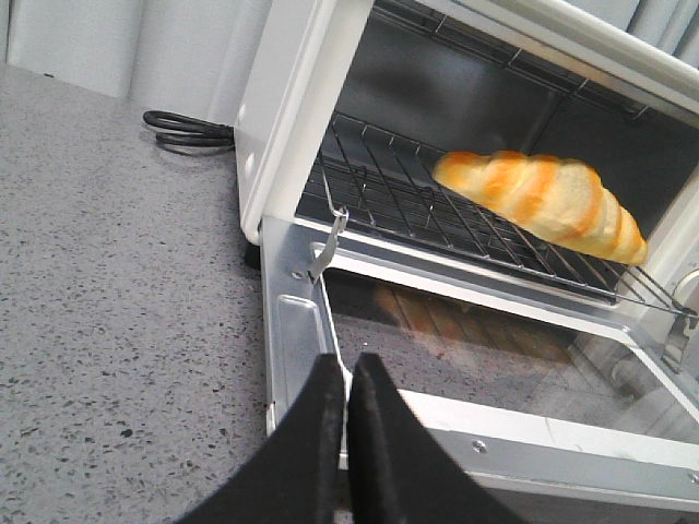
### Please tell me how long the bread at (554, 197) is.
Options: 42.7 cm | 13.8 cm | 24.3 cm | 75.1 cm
13.8 cm

